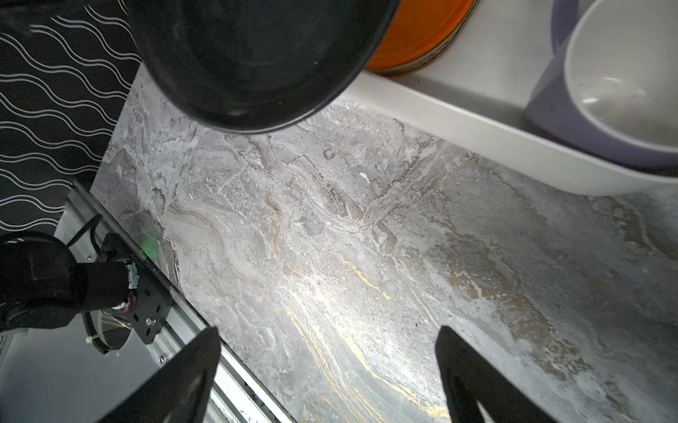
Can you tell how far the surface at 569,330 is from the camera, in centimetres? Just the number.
16.9
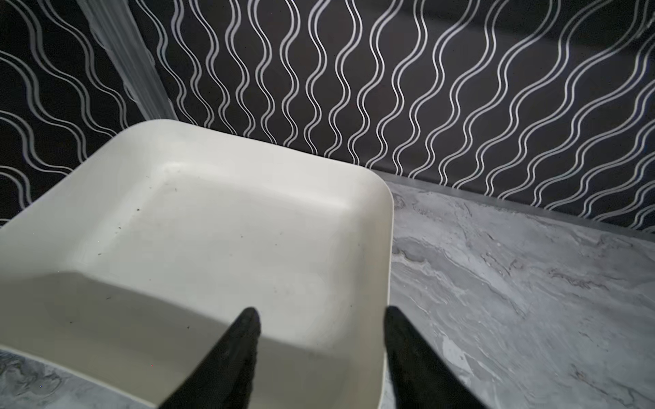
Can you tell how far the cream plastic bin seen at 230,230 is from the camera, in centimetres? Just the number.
31.7
